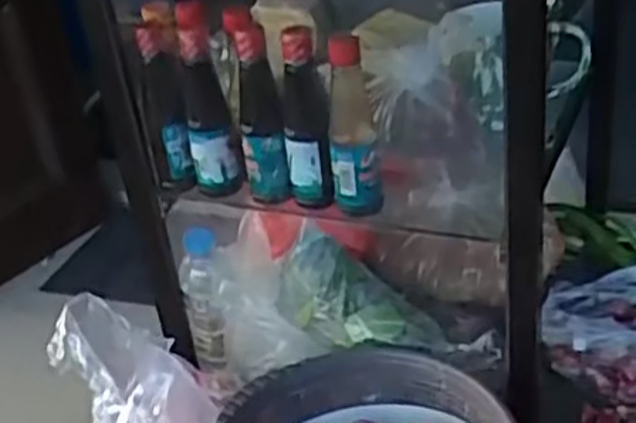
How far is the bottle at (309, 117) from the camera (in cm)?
74.5
